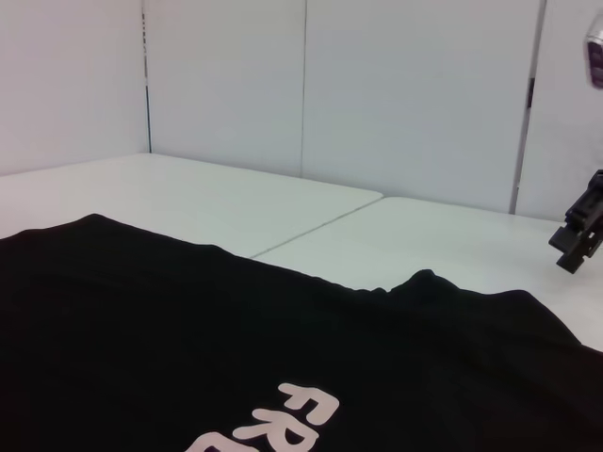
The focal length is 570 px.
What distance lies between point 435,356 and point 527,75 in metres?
0.52

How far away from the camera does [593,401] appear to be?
38.7 cm

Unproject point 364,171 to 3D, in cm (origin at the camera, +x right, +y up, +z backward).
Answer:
(11.6, 9.7, -96.0)

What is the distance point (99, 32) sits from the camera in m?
1.05

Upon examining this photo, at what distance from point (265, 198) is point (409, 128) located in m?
0.25

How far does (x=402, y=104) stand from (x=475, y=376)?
571mm

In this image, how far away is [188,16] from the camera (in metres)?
1.07

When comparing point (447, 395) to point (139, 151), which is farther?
point (139, 151)

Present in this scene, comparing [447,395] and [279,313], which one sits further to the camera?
[279,313]

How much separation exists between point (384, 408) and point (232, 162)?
782 millimetres

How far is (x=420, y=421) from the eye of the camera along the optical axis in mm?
367

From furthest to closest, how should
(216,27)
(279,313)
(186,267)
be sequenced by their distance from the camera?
(216,27)
(186,267)
(279,313)

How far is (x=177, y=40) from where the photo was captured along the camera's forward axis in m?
1.09

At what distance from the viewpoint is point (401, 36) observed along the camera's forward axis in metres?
0.87

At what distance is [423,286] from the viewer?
1.831 feet

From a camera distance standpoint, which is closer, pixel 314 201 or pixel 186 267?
pixel 186 267

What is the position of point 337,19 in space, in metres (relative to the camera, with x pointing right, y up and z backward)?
(0.068, 0.335, -0.917)

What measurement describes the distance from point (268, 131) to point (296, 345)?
64.7 cm

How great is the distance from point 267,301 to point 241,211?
30.6cm

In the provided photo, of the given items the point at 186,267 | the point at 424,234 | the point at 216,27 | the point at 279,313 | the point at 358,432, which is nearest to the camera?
the point at 358,432

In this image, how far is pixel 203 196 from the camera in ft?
2.89

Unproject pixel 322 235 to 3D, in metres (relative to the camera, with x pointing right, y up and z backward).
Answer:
(0.035, -0.008, -0.731)

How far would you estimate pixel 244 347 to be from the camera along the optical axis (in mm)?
448
